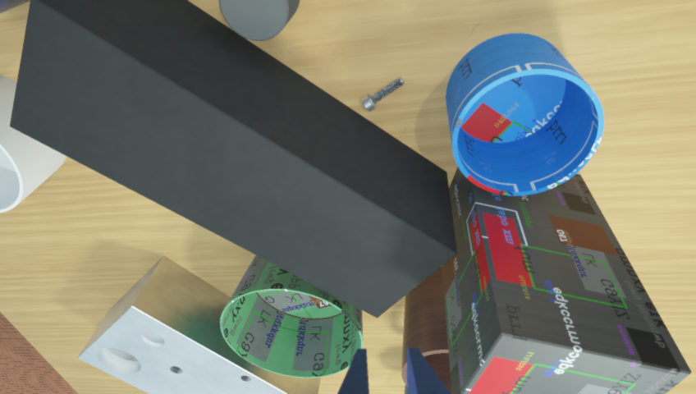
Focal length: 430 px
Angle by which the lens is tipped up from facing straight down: 38°
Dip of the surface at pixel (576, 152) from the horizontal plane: 90°
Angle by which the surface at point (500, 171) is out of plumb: 0°
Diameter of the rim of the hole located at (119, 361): 4 cm
